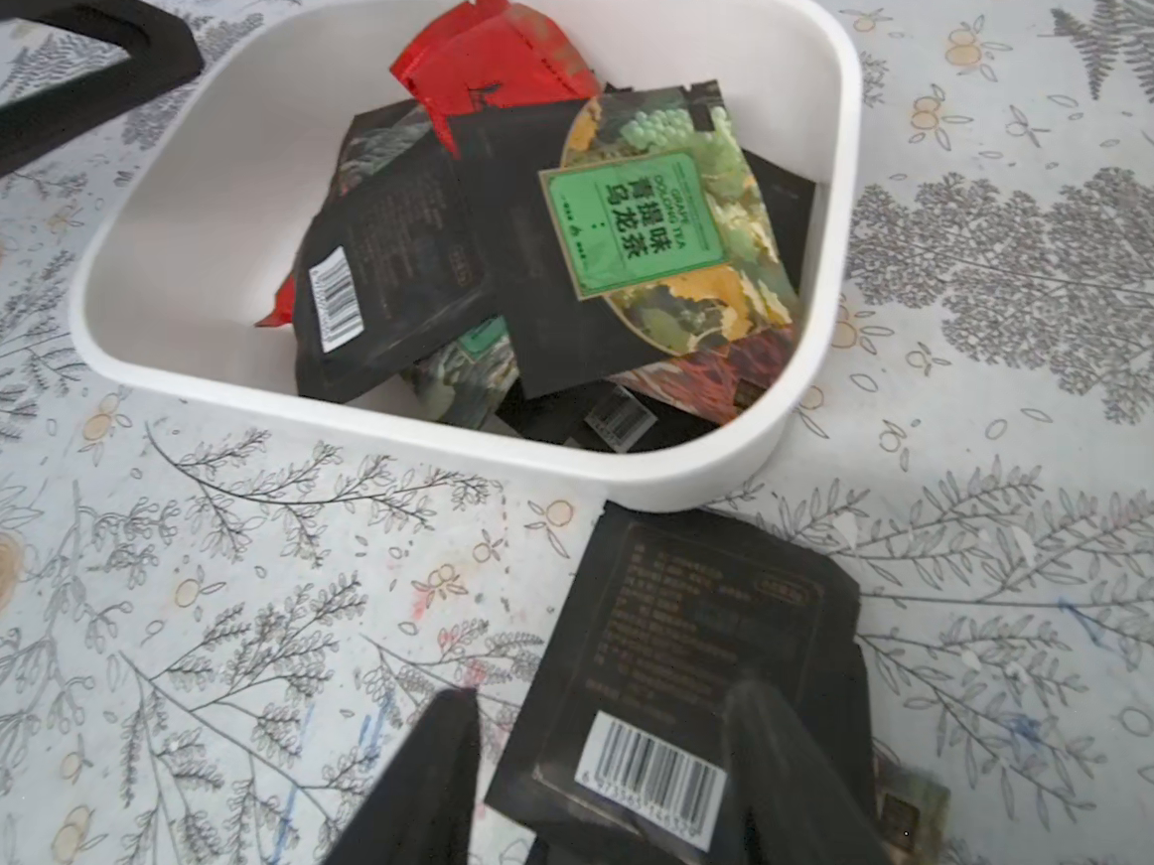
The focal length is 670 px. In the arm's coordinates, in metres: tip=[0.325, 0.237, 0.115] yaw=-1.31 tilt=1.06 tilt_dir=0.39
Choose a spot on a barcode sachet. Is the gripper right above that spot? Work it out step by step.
Barcode sachet: pixel (649, 653)
Where the gripper would land: (684, 762)
Error right in the picture ≈ -0.009 m
Error up in the picture ≈ 0.024 m
Picture right, in the arm's axes = (cos(yaw), sin(yaw)) = (cos(-1.31), sin(-1.31)) = (0.258, -0.966)
Picture up, in the arm's axes = (-sin(yaw), cos(yaw)) = (0.966, 0.258)
Move = error right * picture right + error up * picture up = -0.009 * (0.258, -0.966) + 0.024 * (0.966, 0.258) = (0.021, 0.015) m
New position = tip + move = (0.325, 0.237) + (0.021, 0.015) = (0.346, 0.252) m
Distance to move = sqrt(0.021^2 + 0.015^2) = 0.026 m
Lined up (within 0.02 m)? 0.026 >= 0.02, so no
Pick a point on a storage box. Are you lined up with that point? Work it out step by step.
Storage box: pixel (176, 231)
Where the gripper would land: (684, 762)
Error right in the picture ≈ -0.175 m
Error up in the picture ≈ 0.158 m
Picture right, in the arm's axes = (cos(yaw), sin(yaw)) = (cos(-1.31), sin(-1.31)) = (0.258, -0.966)
Picture up, in the arm's axes = (-sin(yaw), cos(yaw)) = (0.966, 0.258)
Move = error right * picture right + error up * picture up = -0.175 * (0.258, -0.966) + 0.158 * (0.966, 0.258) = (0.107, 0.210) m
New position = tip + move = (0.325, 0.237) + (0.107, 0.210) = (0.432, 0.447) m
Distance to move = sqrt(0.107^2 + 0.210^2) = 0.236 m
Lined up (within 0.02 m)? 0.236 >= 0.02, so no
